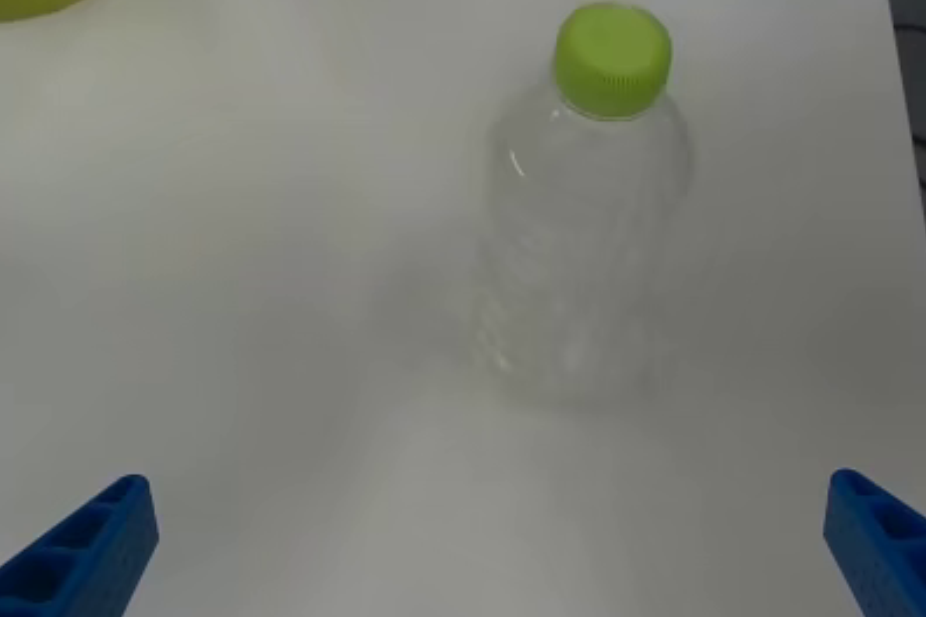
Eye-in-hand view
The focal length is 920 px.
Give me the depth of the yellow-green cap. 23.9 centimetres
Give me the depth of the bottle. 26.6 centimetres
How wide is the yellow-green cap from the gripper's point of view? 3.0 centimetres
